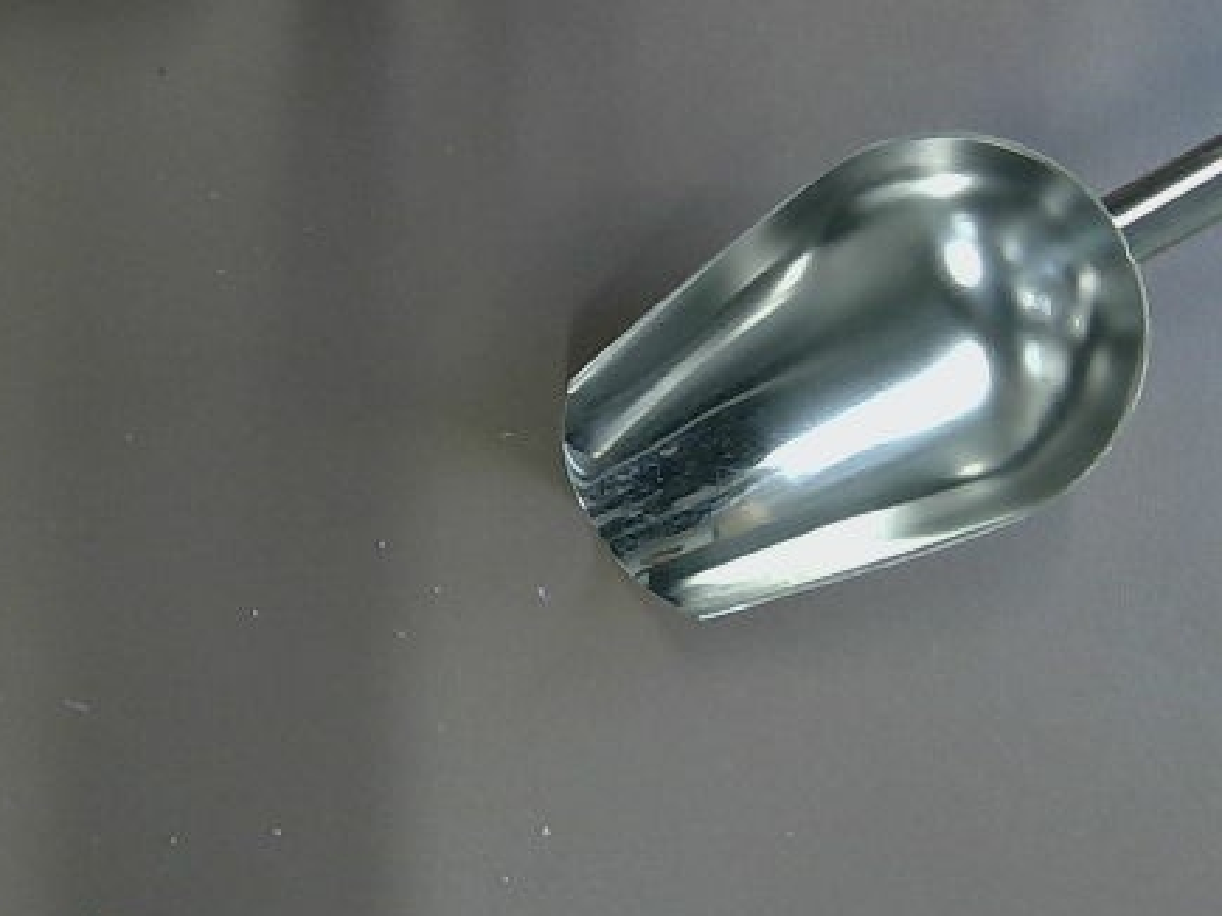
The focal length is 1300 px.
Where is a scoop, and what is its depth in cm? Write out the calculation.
Pixel: (866, 408)
Opposite edges: (941, 139), (1122, 420)
Apparent span = √((1122 - 941)² + (420 - 139)²) = 334 px
Real span ≈ 8.1 cm
Depth = focal length · real span / apparent span = 1300 · 8.1 / 334 = 31.5 cm
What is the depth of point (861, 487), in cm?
32.7
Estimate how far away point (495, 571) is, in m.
0.346
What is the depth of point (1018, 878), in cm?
35.2
